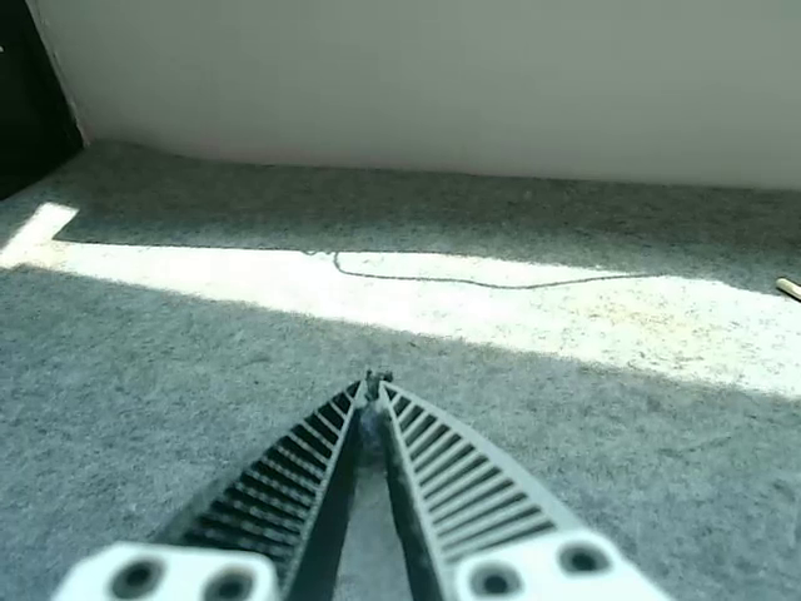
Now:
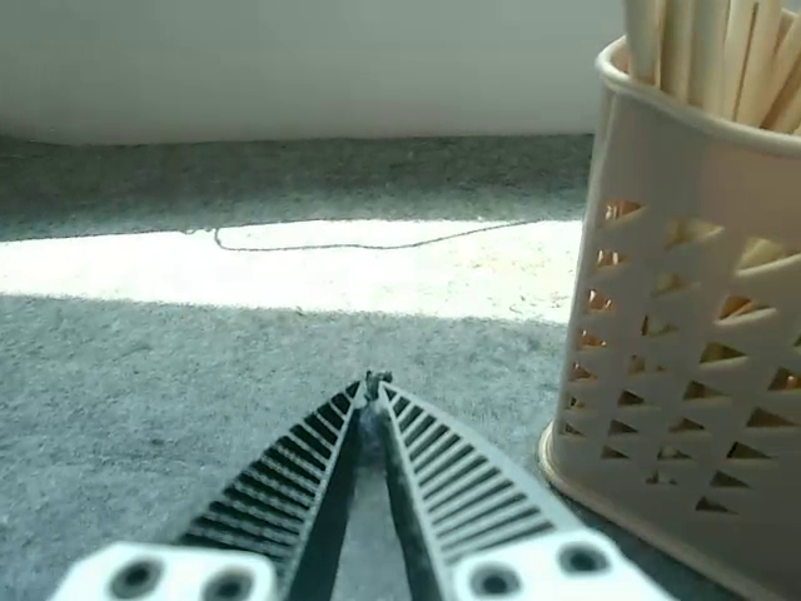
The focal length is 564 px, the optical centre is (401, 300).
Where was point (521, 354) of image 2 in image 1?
[639, 414]
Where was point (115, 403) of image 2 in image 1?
[236, 410]
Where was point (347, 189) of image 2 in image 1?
[462, 224]
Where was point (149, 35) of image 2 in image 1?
[291, 66]
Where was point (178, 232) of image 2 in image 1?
[300, 252]
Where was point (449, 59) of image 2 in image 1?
[578, 104]
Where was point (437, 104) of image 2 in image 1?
[558, 147]
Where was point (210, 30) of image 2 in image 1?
[348, 64]
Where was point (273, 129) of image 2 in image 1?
[393, 160]
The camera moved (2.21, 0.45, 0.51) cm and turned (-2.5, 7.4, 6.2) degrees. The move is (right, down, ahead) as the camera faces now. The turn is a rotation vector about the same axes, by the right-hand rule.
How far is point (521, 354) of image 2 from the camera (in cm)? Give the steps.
Match in image 1: (639, 414)
Lens distortion: small
With the camera's turn undone = (639, 414) rotated by (2.5, -7.4, -6.2) degrees = (565, 363)
Shift in x = 565 - 521 = 44 px
Pixels from centre = 565 - 401 = 164 px
Depth = (focal length * move right - pixels from centre * move ahead) / shift = (564 * 2.21 - 164 * 0.51) / 44 = (1246.44 - 83.64) / 44 = 1162.8 / 44 = 26.4 cm
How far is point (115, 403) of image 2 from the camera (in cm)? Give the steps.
Match in image 1: (236, 410)
Lens distortion: small
With the camera's turn undone = (236, 410) rotated by (2.5, -7.4, -6.2) degrees = (168, 411)
Shift in x = 168 - 115 = 53 px
Pixels from centre = 168 - 401 = -233 px
Depth = (focal length * move right - pixels from centre * move ahead) / shift = (564 * 2.21 - (-233) * 0.51) / 53 = (1246.44 - (-118.83)) / 53 = 1365.27 / 53 = 25.8 cm
